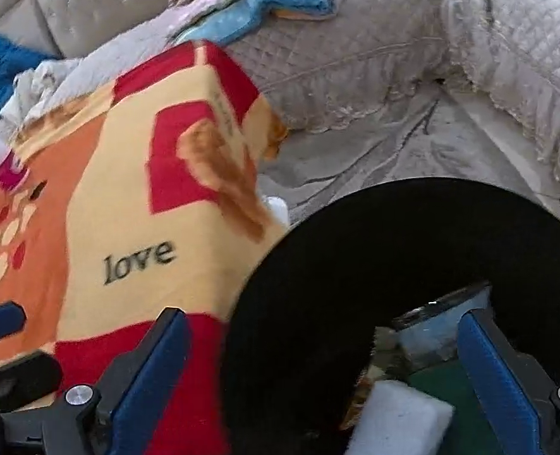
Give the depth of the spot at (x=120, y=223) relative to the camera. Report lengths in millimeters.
approximately 275 mm
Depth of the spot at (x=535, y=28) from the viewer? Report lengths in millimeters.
approximately 554 mm
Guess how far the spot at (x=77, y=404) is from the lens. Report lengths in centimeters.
approximately 7.3 cm
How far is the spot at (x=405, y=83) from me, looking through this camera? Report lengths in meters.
approximately 1.025 m
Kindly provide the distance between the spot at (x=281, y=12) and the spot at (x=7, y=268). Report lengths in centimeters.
approximately 82.3 cm
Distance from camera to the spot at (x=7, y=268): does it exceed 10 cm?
yes
